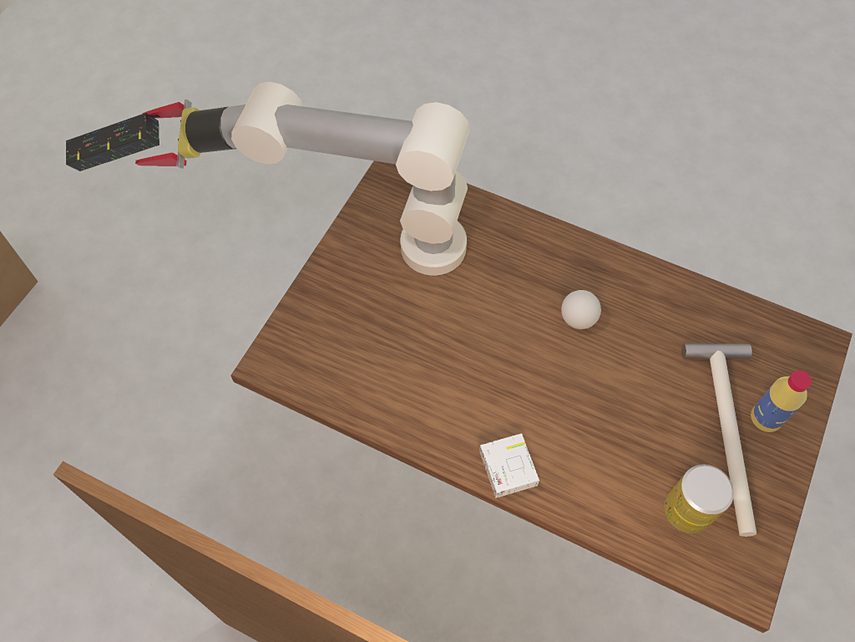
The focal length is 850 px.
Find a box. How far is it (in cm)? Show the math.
Pixel: (113, 142)
Opposite edges: (107, 126), (117, 158)
Apparent size = √((117 − 107)² + (158 − 126)²) = 34 px
Physical size ≈ 5.8 cm
Distance from the camera = focal length × physical size ÷ apparent size = 850 × 5.8 ÷ 34 = 145.0 cm
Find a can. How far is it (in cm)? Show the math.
Pixel: (699, 498)
Opposite edges: (680, 480), (716, 517)
Apparent size = √((716 − 680)² + (517 − 480)²) = 52 px
Physical size ≈ 7.0 cm
Distance from the camera = focal length × physical size ÷ apparent size = 850 × 7.0 ÷ 52 = 114.4 cm
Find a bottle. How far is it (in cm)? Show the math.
Pixel: (781, 401)
Opposite edges: (769, 388), (794, 412)
Apparent size = √((794 − 769)² + (412 − 388)²) = 35 px
Physical size ≈ 5.1 cm
Distance from the camera = focal length × physical size ÷ apparent size = 850 × 5.1 ÷ 35 = 123.9 cm
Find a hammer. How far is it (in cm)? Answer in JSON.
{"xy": [728, 422], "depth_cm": 136.5}
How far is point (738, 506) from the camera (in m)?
1.302
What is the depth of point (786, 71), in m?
2.866
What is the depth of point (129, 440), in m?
2.217
